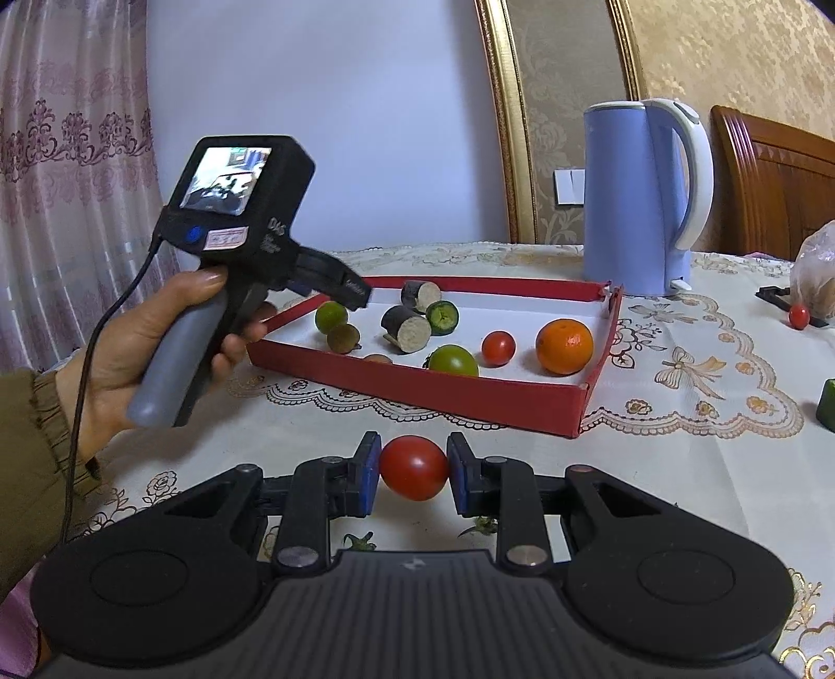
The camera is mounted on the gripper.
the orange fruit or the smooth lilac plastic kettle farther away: smooth lilac plastic kettle
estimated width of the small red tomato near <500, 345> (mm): 27
